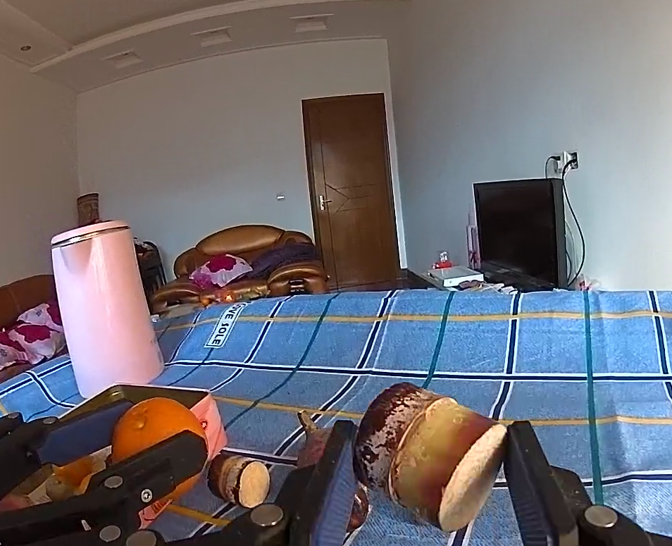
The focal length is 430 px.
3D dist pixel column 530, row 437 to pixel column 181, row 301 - 362.9 centimetres
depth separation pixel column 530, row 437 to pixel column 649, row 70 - 92.6 centimetres
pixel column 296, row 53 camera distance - 425.9 centimetres
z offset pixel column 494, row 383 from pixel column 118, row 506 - 26.0 centimetres
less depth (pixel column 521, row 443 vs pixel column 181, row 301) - pixel column 521, row 443
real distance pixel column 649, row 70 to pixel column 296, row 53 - 393.1 centimetres
